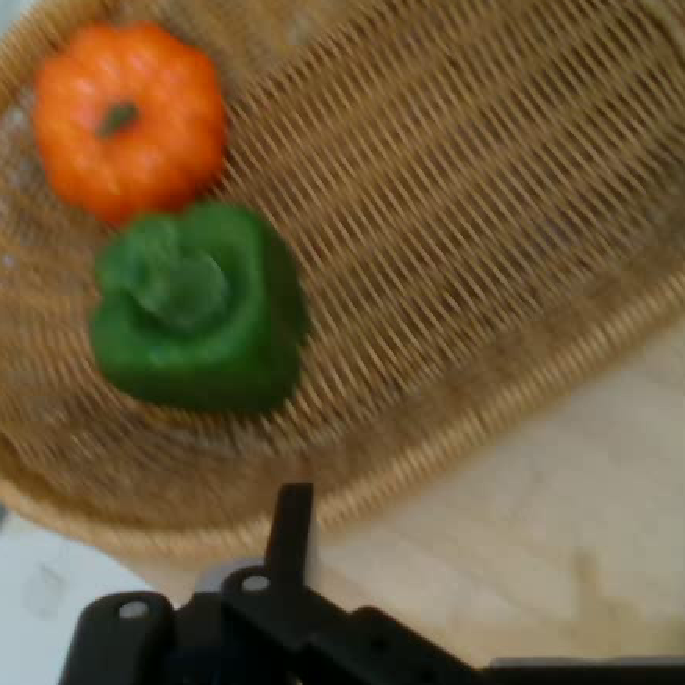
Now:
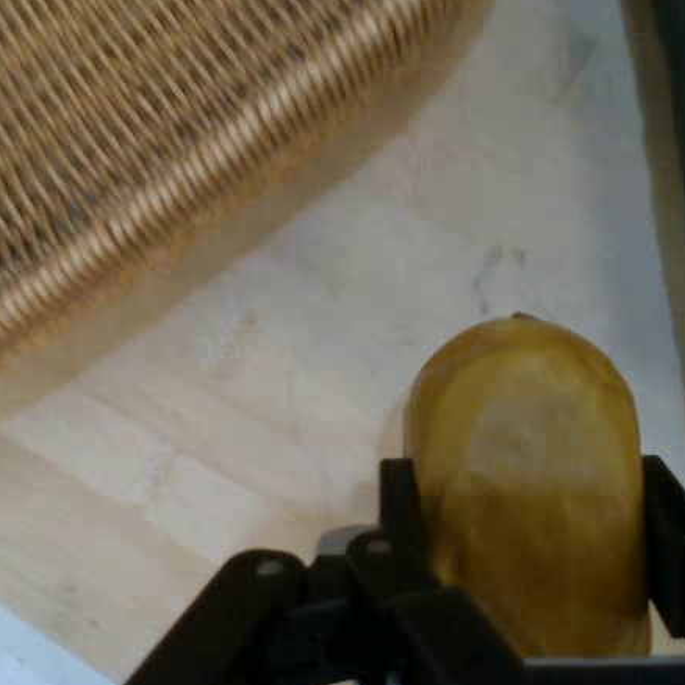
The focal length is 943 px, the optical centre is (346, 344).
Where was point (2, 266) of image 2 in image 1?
[327, 425]
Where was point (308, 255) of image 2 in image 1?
[589, 423]
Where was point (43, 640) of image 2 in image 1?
out of view
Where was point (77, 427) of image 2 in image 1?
[388, 563]
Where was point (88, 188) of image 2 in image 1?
[401, 367]
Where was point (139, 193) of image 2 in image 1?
[502, 387]
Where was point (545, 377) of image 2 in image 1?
out of view
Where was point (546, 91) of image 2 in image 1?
out of view
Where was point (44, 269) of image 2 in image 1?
[427, 445]
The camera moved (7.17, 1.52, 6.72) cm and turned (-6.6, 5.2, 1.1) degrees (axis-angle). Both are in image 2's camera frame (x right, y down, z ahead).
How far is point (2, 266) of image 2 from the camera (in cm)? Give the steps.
In image 1: (327, 425)
Lens distortion: small
With the camera's turn undone = (327, 425) rotated by (6.6, -5.2, -1.1) degrees = (242, 317)
Shift in x = 242 - 2 = 240 px
Pixels from centre = 242 - 346 = -104 px
Depth = (focal length * move right - pixels from centre * move ahead) / shift = (943 * 7.17 - (-104) * 6.72) / 240 = (6761.31 - (-698.88)) / 240 = 7460.19 / 240 = 31.1 cm
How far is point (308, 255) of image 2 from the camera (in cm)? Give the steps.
In image 1: (589, 423)
Lens distortion: small
With the camera's turn undone = (589, 423) rotated by (6.6, -5.2, -1.1) degrees = (499, 310)
Shift in x = 499 - 308 = 191 px
Pixels from centre = 499 - 346 = 153 px
Depth = (focal length * move right - pixels from centre * move ahead) / shift = (943 * 7.17 - 153 * 6.72) / 191 = (6761.31 - 1028.16) / 191 = 5733.15 / 191 = 30.0 cm
